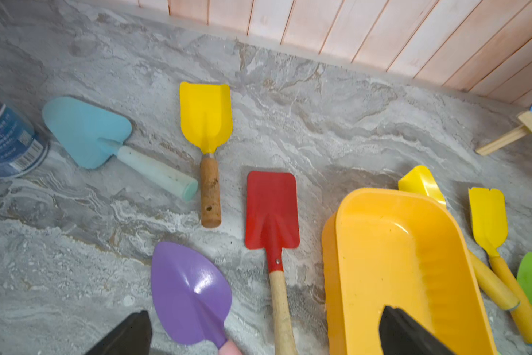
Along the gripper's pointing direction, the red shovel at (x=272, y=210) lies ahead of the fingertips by 0.196 m.
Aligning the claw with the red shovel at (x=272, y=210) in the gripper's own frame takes 0.009 m right and 0.082 m down.
